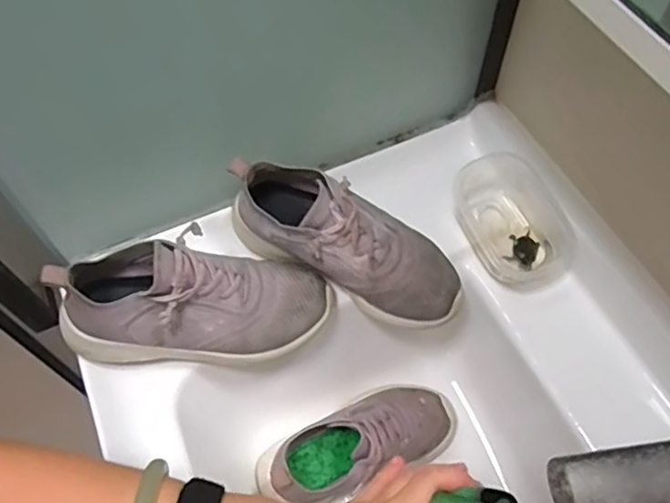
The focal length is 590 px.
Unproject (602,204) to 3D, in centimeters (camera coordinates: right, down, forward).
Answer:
(24.9, -4.4, 54.4)

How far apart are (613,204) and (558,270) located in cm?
7.8

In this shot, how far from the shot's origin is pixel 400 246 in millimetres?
528

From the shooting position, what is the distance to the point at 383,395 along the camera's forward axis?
0.606 metres

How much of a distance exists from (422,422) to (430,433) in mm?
12

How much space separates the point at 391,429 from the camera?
0.576 m

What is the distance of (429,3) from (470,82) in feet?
0.363

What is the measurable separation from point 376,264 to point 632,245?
0.237 metres

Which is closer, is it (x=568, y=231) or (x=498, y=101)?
(x=568, y=231)

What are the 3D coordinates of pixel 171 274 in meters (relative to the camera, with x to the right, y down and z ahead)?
(-0.127, 0.018, 0.455)

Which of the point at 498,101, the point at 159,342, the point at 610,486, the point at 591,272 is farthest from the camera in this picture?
the point at 498,101

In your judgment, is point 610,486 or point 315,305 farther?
point 315,305

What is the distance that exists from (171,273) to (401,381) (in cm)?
29.6

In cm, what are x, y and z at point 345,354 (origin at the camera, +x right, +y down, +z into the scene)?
(1.0, 10.7, 61.0)

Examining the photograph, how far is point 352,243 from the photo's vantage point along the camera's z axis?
0.508m

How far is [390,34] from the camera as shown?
1.783 ft

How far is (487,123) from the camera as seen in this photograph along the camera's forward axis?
0.647m

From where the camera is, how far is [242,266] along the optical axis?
507 millimetres

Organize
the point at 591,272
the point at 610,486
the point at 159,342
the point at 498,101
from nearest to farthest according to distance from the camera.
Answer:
the point at 610,486, the point at 159,342, the point at 591,272, the point at 498,101

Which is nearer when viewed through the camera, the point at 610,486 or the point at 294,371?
the point at 610,486

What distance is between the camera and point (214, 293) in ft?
1.591

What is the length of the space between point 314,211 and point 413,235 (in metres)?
0.103

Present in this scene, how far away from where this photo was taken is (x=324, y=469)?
0.578m
